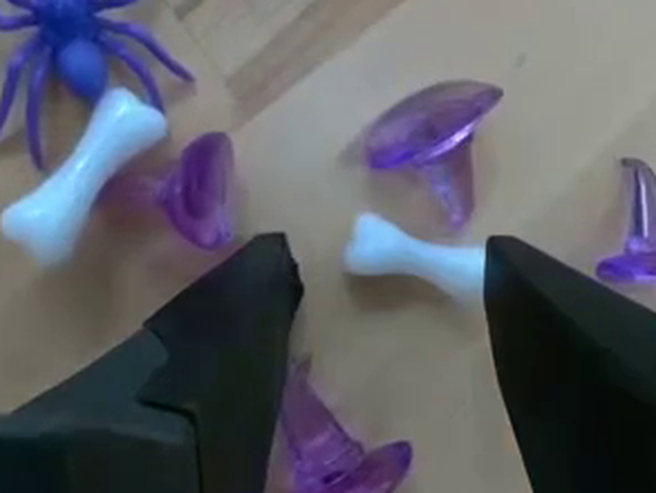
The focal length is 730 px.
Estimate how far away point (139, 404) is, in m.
0.06
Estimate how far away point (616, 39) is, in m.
0.13
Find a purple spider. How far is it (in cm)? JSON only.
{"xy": [63, 7], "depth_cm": 9.4}
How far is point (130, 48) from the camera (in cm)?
9.9
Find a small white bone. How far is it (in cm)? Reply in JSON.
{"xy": [43, 220], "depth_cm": 9.4}
